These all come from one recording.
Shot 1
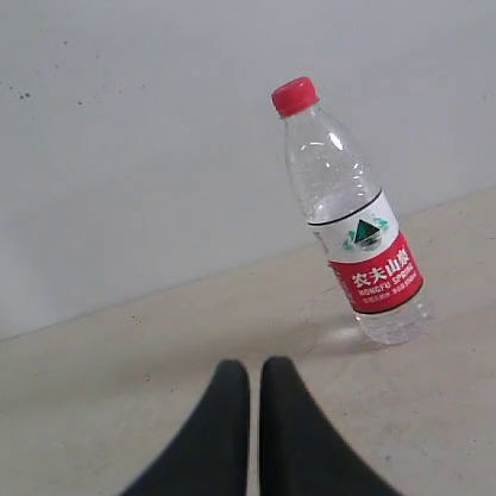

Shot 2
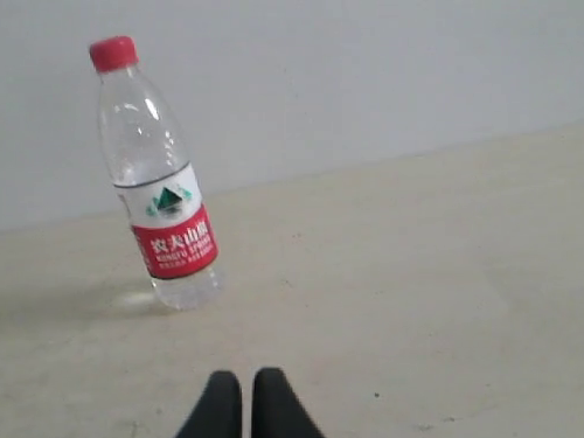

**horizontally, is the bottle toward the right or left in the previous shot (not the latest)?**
right

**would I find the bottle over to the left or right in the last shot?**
left

